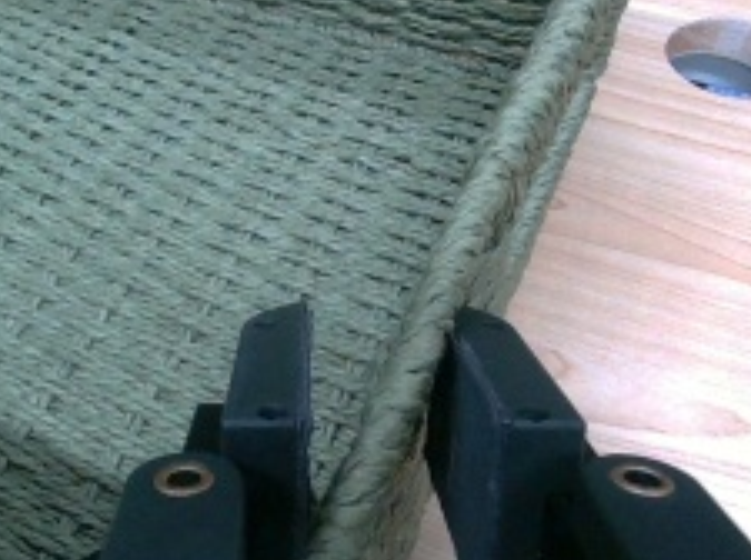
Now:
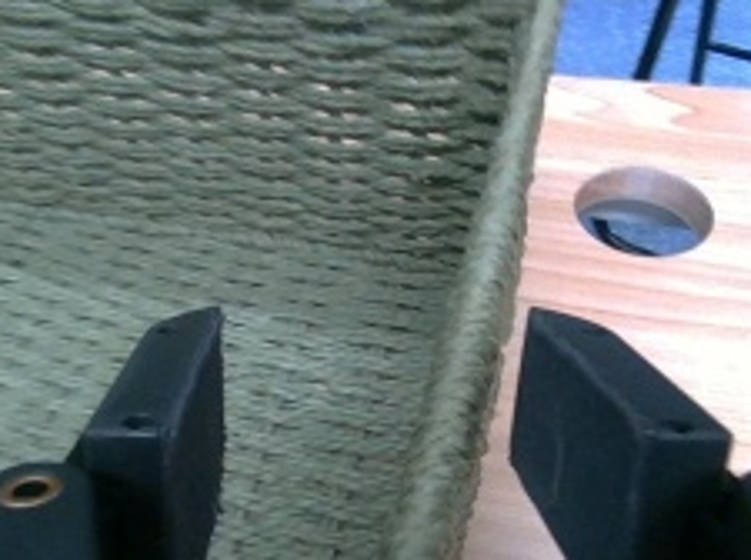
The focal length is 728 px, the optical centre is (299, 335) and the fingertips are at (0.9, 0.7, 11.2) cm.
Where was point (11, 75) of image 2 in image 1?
out of view
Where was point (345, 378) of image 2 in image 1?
[427, 159]
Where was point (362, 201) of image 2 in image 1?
[465, 5]
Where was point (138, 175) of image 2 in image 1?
out of view
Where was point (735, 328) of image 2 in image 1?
out of view
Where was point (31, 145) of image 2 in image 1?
out of view
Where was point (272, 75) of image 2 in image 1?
out of view
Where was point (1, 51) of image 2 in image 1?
out of view
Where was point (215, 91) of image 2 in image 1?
out of view
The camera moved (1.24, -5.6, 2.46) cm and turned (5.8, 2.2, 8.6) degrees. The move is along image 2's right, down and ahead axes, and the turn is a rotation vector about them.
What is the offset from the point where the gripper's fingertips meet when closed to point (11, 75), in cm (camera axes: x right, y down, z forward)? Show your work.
Match in image 1: out of view, so can't triangulate
Depth ≈ 26.9 cm
Right of the camera = (x - centre x) * depth / focal length = (11 - 299) * 26.9 / 728 = -10.6 cm
Down from the camera = (y - centre y) * depth / focal length = (75 - 335) * 26.9 / 728 = -9.6 cm
Offset = (right, down, depth) - fingertips = (-10.6, -9.6, 26.9) - (0.9, 0.7, 11.2) = (-11.5, -10.3, 15.7) cm
If I closed now, would that point be between the fingertips? no
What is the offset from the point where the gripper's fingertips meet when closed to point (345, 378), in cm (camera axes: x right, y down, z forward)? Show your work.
Match in image 1: (427, 159)
Lens distortion: small
With the camera's turn undone = (427, 159) rotated by (-5.8, -2.2, -8.6) degrees = (375, 221)
Disparity in y = 221 - 378 = -157 px
Pixels from centre = 221 - 335 = -114 px
Depth = (focal length * move down - pixels from centre * move ahead) / disparity = (728 * (-5.6) - (-114) * 2.46) / (-157) = (-4076.8 - (-280.44)) / (-157) = -3796.36 / (-157) = 24.2 cm
Right of the camera = (x - centre x) * depth / focal length = (345 - 299) * 24.2 / 728 = 1.5 cm
Down from the camera = (y - centre y) * depth / focal length = (378 - 335) * 24.2 / 728 = 1.4 cm
Offset = (right, down, depth) - fingertips = (1.5, 1.4, 24.2) - (0.9, 0.7, 11.2) = (0.6, 0.7, 13.0) cm
If I closed now, would that point be between the fingertips? no
